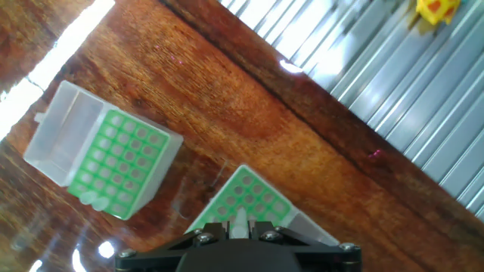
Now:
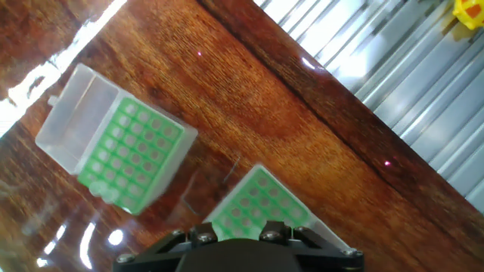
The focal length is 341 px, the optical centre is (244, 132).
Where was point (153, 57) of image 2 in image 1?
[135, 69]
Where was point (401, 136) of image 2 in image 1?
[376, 129]
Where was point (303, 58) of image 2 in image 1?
[280, 61]
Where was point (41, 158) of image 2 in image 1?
[29, 174]
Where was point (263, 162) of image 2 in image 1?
[247, 163]
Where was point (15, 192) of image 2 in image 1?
[4, 208]
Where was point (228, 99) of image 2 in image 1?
[210, 105]
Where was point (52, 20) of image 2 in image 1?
[32, 39]
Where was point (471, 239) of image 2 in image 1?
[448, 221]
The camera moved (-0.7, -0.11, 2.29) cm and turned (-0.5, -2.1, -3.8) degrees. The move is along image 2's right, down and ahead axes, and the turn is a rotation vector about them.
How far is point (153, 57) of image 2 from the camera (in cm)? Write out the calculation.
Same point in image 1: (135, 69)
Lens distortion: small
Without the rotation = (135, 69) rotated by (0.5, 2.1, 3.8) degrees = (153, 60)
Parallax in y = 60 - 57 = 3 px, too small to triangulate
Estimated depth ~ 55.9 cm
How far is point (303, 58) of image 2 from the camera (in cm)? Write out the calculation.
Same point in image 1: (280, 61)
Lens distortion: small
Without the rotation = (280, 61) rotated by (0.5, 2.1, 3.8) degrees = (298, 61)
Parallax in x = 298 - 303 = -5 px, too small to triangulate
Estimated depth ~ 54.9 cm
